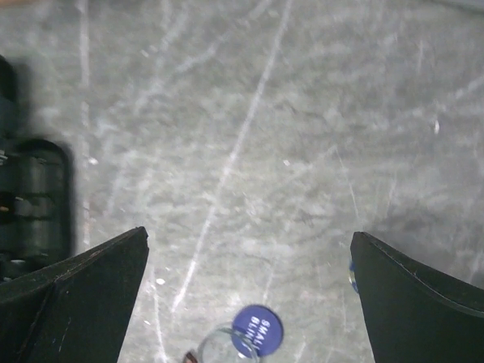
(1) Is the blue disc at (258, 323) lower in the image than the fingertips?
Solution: yes
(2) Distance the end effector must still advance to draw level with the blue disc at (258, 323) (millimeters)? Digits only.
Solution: 36
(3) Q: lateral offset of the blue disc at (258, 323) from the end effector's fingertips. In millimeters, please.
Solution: right: 3
